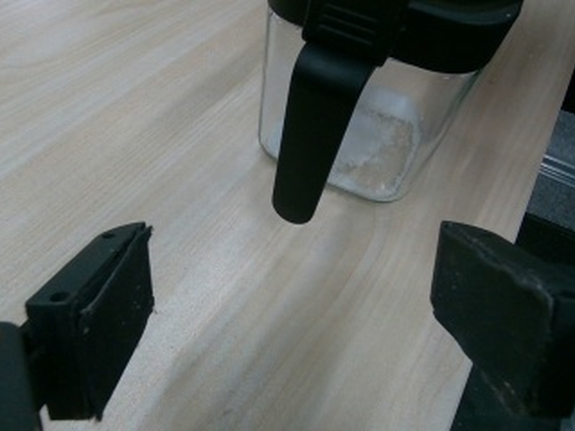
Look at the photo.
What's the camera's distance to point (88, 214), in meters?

0.152 m

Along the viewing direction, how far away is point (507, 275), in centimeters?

7.3 cm

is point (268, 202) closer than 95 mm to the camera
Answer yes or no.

No

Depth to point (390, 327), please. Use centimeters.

14.1 cm

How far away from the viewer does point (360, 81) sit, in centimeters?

10.2 cm

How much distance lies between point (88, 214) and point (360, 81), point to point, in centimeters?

11.6 cm

